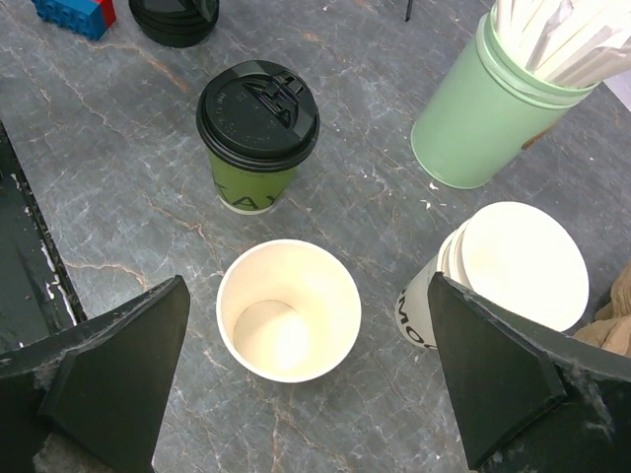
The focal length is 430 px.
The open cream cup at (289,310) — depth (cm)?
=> 36.7 cm.
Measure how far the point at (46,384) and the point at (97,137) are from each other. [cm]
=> 38.2 cm.
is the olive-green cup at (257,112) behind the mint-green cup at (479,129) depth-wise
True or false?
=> False.
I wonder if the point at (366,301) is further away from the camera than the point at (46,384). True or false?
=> True.
